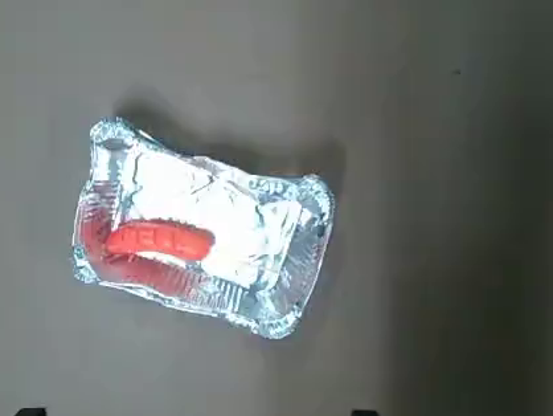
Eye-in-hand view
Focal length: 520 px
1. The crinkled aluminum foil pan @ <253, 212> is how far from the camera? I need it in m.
about 0.472 m
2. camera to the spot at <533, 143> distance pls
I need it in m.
about 0.501 m
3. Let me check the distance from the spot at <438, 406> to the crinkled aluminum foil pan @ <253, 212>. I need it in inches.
about 11.5 in
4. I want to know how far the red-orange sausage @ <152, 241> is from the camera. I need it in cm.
about 48.5 cm
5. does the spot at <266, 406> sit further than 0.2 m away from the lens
yes
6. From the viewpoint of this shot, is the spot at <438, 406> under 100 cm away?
yes
